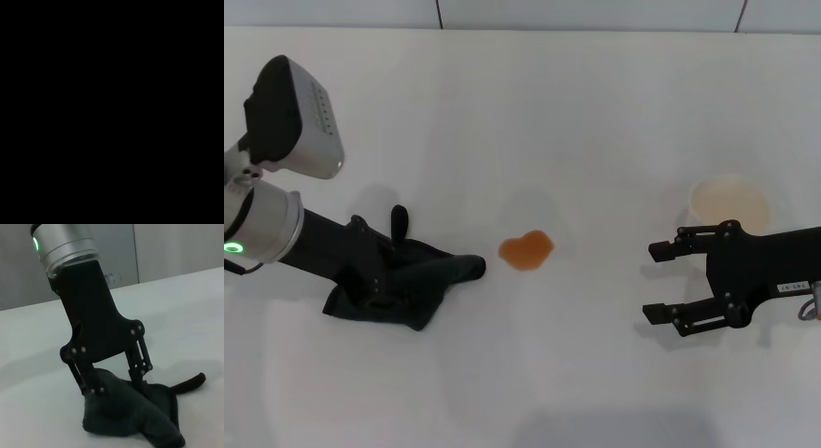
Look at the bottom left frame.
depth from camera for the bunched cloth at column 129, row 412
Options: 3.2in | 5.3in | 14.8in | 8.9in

14.8in

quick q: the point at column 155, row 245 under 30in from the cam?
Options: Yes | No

No

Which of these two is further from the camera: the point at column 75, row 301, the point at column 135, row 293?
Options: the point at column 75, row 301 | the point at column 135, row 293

the point at column 135, row 293

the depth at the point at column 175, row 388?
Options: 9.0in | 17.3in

17.3in

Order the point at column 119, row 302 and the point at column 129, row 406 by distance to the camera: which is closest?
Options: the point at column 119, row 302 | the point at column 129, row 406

the point at column 129, row 406

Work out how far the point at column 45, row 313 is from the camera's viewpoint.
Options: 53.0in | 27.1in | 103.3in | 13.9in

27.1in

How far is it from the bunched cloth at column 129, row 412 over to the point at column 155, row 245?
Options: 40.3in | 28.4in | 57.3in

57.3in

